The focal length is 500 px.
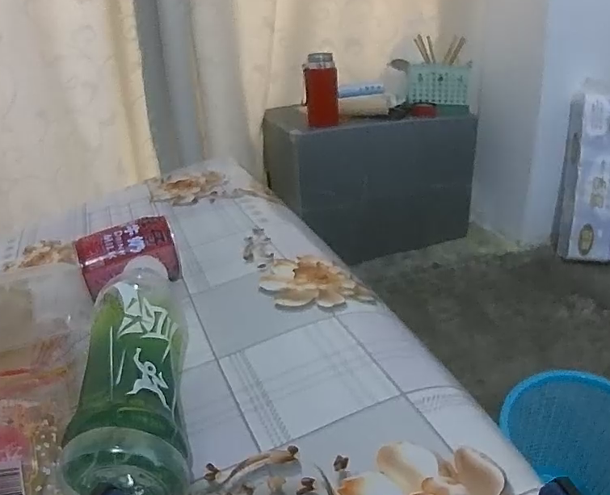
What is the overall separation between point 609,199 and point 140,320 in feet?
4.245

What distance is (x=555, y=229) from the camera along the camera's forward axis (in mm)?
1348

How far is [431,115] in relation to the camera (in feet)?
4.112

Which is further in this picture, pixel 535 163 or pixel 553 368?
pixel 535 163

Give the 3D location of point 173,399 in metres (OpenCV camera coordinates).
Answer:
(-0.075, 0.083, 0.268)

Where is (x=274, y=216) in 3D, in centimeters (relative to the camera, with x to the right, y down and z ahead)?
(-3.5, -3.7, 58.4)

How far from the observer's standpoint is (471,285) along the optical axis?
1160 millimetres

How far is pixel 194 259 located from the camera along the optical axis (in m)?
0.495

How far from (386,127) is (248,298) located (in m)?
0.886

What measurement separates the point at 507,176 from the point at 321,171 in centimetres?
53.9

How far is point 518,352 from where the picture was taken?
3.042ft

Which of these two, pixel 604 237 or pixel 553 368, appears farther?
pixel 604 237

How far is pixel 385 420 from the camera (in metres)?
0.291

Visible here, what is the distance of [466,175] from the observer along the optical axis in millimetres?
1335

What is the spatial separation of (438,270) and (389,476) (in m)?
1.019

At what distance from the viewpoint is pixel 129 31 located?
107.8 cm

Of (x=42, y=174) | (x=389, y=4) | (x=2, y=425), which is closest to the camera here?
(x=2, y=425)

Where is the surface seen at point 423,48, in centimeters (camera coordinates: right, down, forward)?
(29.9, -54.0, 124.1)

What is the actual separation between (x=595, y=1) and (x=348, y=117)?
30.20 inches

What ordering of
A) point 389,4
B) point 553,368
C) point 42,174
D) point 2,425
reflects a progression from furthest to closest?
1. point 389,4
2. point 42,174
3. point 553,368
4. point 2,425

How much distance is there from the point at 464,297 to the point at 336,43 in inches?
30.99

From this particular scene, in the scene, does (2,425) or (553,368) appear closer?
(2,425)

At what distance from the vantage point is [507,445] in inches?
10.74
